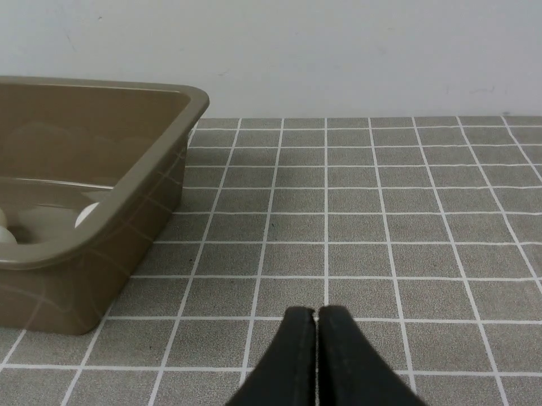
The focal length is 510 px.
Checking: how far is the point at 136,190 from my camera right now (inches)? Roughly 11.8 inches
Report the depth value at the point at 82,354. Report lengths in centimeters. Roughly 32.1 centimeters
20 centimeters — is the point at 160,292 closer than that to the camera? No
